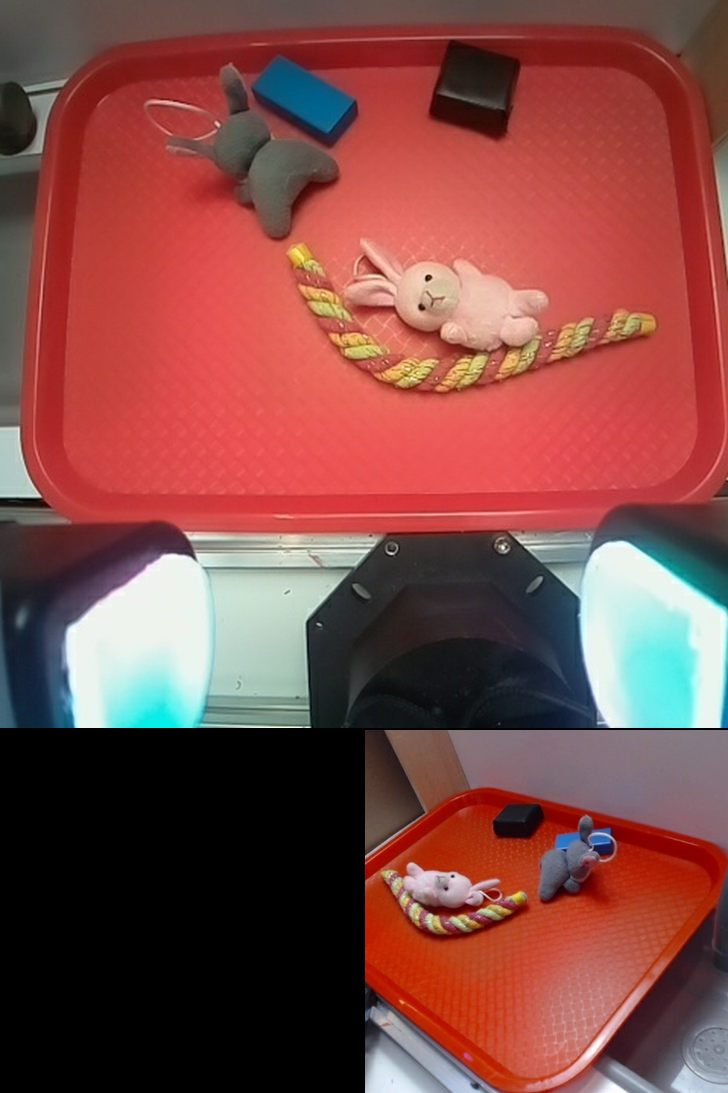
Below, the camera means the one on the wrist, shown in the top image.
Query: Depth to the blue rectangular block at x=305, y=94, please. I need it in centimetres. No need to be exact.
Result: approx. 32 centimetres
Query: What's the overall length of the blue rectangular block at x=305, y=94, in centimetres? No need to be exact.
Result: approx. 7 centimetres
